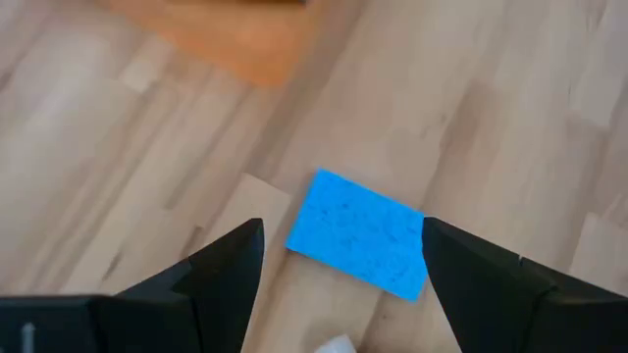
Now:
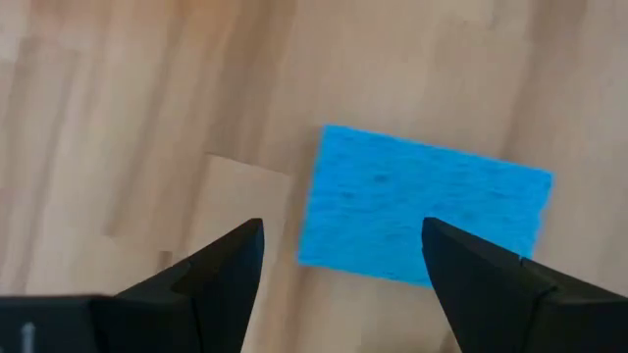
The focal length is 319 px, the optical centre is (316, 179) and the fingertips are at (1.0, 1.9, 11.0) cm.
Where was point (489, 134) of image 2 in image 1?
[414, 194]
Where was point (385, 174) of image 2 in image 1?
[350, 204]
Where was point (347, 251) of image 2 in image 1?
[319, 246]
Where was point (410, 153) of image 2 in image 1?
[367, 195]
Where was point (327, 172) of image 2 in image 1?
[315, 196]
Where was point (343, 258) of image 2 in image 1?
[315, 249]
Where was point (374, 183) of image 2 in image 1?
[343, 209]
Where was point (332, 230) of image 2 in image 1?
[312, 231]
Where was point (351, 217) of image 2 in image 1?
[325, 226]
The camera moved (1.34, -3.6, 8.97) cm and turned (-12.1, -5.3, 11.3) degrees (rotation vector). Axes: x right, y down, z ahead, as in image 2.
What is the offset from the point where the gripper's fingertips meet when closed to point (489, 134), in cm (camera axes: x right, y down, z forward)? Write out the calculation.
In image 1: (414, 194)
Lens distortion: small
Without the rotation = (414, 194) rotated by (12.1, 5.3, -11.3) degrees = (444, 102)
Shift in x = 444 − 489 = -45 px
Pixels from centre = 444 − 316 = 128 px
Depth = (focal length × move right − pixels from centre × move ahead) ÷ shift = (319 × 1.34 − 128 × 8.97) ÷ (-45) = (427.46 − 1148.16) ÷ (-45) = -720.7 ÷ (-45) = 16.0 cm
Right of the camera = (x − centre x) × depth ÷ focal length = (489 − 316) × 16.0 ÷ 319 = 8.7 cm
Down from the camera = (y − centre y) × depth ÷ focal length = (134 − 179) × 16.0 ÷ 319 = -2.3 cm
Offset = (right, down, depth) − fingertips = (8.7, -2.3, 16.0) − (1.0, 1.9, 11.0) = (7.7, -4.2, 5.0) cm
Between the fingers? no
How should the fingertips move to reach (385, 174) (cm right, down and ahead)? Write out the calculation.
In image 1: (350, 204)
Lens distortion: small
Without the rotation = (350, 204) rotated by (12.1, 5.3, -11.3) degrees = (378, 126)
Shift in y = 126 − 174 = -48 px
Pixels from centre = 126 − 179 = -53 px
Depth = (focal length × move down − pixels from centre × move ahead) ÷ shift = (319 × (-3.6) − (-53) × 8.97) ÷ (-48) = (-1148.4 − (-475.41)) ÷ (-48) = -672.99 ÷ (-48) = 14.0 cm
Right of the camera = (x − centre x) × depth ÷ focal length = (385 − 316) × 14.0 ÷ 319 = 3.0 cm
Down from the camera = (y − centre y) × depth ÷ focal length = (174 − 179) × 14.0 ÷ 319 = -0.2 cm
Offset = (right, down, depth) − fingertips = (3.0, -0.2, 14.0) − (1.0, 1.9, 11.0) = (2.0, -2.1, 3.0) cm
Between the fingers? no
